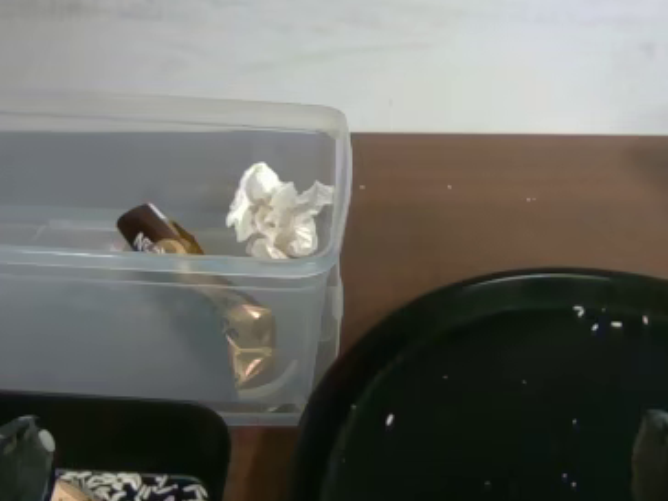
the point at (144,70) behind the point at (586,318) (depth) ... 189 millimeters
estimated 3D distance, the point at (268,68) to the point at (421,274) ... 282 millimeters
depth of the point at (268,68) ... 587 millimeters
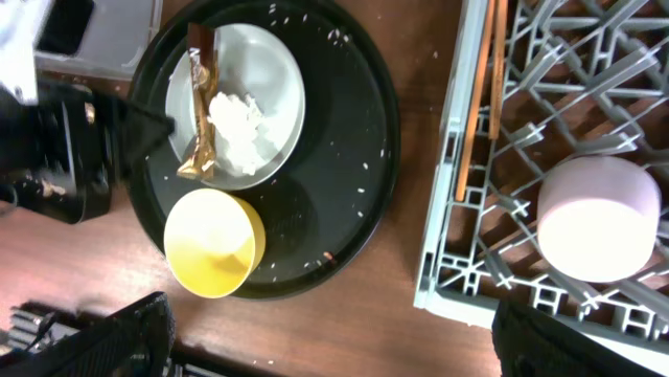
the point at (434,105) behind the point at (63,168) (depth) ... 119 millimeters
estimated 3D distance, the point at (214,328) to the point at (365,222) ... 250 millimeters
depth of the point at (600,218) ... 205 millimeters
